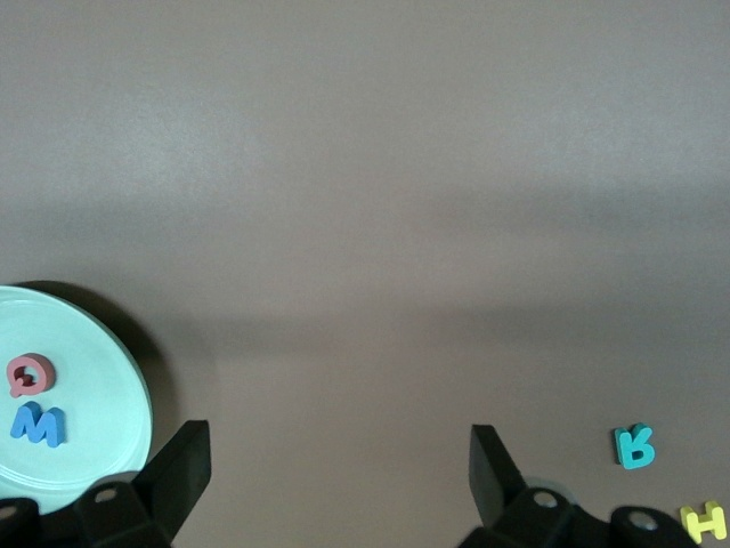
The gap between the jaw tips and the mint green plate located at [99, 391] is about twenty-eight centimetres.
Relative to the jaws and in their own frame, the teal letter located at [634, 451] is twenty-three centimetres to the right, nine centimetres down and eighteen centimetres forward.
